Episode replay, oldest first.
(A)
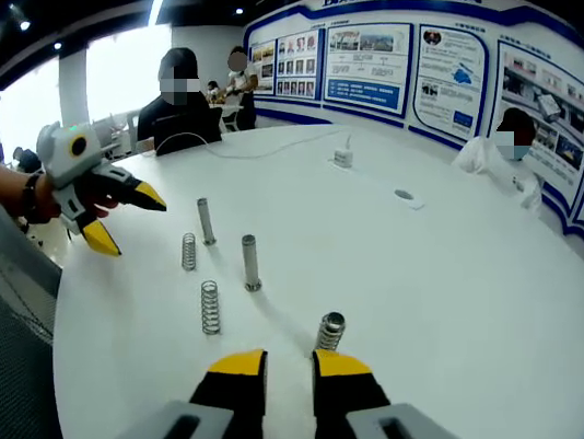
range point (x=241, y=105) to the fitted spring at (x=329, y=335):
2564 mm
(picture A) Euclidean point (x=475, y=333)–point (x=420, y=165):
613 mm
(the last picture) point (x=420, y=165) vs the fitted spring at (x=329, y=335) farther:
point (x=420, y=165)
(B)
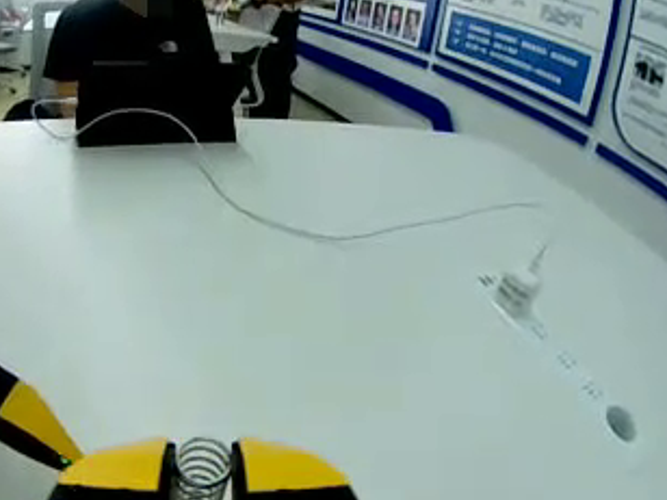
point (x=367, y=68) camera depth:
3384 mm
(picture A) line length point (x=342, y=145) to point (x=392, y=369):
701 mm
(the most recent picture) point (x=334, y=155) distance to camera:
696 mm
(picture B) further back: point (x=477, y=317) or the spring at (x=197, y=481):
point (x=477, y=317)
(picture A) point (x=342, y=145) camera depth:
733 mm
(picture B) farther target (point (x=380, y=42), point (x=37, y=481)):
point (x=380, y=42)
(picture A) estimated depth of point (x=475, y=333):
162 mm
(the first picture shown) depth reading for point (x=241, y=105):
2252 mm
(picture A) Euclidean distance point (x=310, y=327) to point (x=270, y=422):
87 mm
